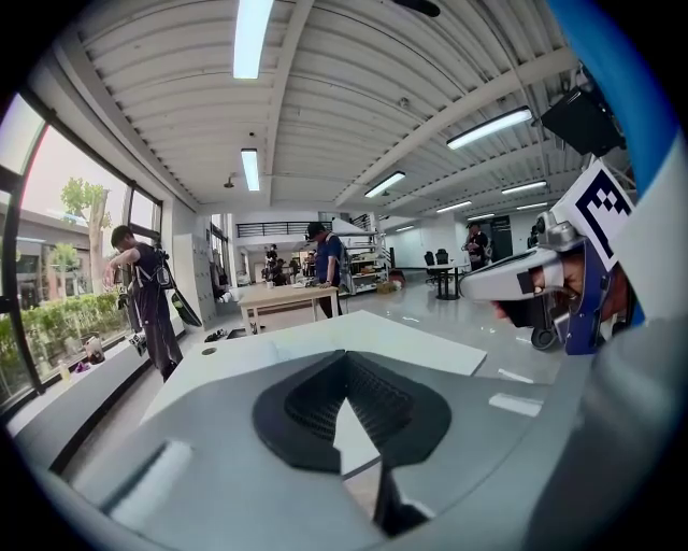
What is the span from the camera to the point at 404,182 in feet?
11.772

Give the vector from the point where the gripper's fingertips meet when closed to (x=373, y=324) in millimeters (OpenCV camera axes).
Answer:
(127, 171, 540)

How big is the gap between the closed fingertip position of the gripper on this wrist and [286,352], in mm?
445

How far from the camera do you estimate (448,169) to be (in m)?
2.807

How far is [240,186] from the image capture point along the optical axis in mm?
2913

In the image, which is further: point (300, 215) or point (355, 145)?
point (300, 215)

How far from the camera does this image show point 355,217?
5953 mm

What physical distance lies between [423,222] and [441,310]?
3.954 meters

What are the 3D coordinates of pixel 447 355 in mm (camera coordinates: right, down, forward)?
(280, 224, 352)

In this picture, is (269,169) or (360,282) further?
(360,282)

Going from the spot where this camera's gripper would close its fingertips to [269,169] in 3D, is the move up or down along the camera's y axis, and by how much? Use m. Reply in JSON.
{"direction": "up", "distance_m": 1.768}

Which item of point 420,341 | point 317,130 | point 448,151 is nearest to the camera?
point 420,341

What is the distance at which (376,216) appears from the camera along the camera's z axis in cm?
504.7

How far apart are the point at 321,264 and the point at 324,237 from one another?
335 millimetres

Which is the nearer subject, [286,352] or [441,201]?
[286,352]

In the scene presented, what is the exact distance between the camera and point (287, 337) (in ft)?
1.927

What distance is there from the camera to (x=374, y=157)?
2.541 meters

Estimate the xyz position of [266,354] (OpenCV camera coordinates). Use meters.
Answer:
(-0.237, 0.264, 0.449)

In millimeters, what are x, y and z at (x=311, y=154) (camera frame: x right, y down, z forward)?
(-498, -1930, 2311)

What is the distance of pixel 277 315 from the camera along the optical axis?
3.512 metres

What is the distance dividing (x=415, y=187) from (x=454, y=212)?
228.4cm

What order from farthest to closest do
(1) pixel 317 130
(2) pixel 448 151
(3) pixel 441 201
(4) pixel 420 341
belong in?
1. (3) pixel 441 201
2. (2) pixel 448 151
3. (1) pixel 317 130
4. (4) pixel 420 341

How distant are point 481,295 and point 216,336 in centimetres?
309.6

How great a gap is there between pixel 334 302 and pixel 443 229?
5385mm

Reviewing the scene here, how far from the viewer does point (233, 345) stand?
506 millimetres

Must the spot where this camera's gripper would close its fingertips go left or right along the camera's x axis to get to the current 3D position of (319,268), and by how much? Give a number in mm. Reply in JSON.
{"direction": "left", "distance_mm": 283}

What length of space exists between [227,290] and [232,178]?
3.169 m
